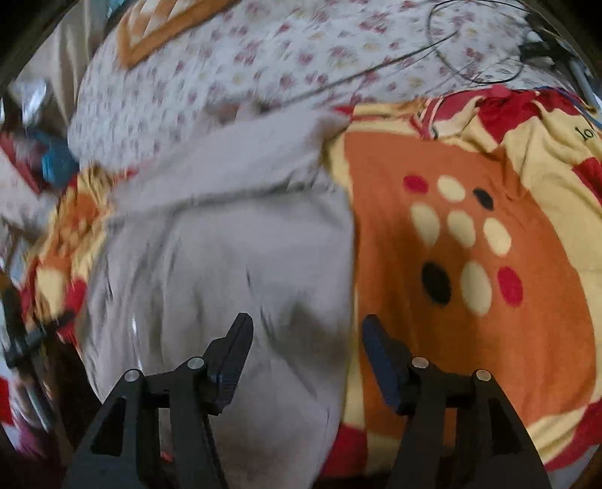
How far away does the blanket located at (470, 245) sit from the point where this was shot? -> ~6.1 in
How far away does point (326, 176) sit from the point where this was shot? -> ~8.1 in
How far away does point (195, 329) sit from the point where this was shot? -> ~6.9 in
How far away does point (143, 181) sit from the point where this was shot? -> ~11.1 in
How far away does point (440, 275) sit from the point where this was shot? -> ~5.9 in
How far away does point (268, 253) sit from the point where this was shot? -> ~7.6 in
